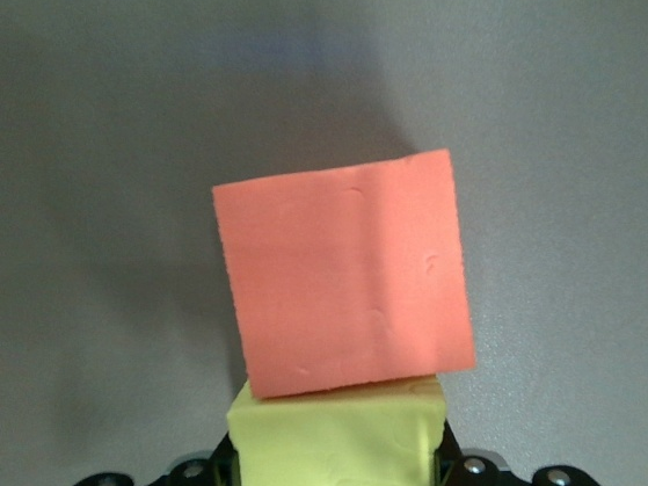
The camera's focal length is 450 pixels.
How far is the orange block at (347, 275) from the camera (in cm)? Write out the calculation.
Physical size ≈ 6.1 cm
Edge pixels: (233, 293), (461, 258)
Size in the image = √((461 - 233)² + (293 - 258)²) = 231 px
Distance from the camera = focal length · physical size / size in the image = 450 · 6.1 / 231 = 11.9 cm
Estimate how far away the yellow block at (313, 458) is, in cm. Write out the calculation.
Physical size ≈ 5.2 cm
Edge pixels: (240, 461), (431, 455)
Size in the image = √((431 - 240)² + (461 - 455)²) = 191 px
Distance from the camera = focal length · physical size / size in the image = 450 · 5.2 / 191 = 12.3 cm
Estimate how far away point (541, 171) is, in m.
0.17
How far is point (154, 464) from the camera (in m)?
0.19
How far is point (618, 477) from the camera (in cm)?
19.0
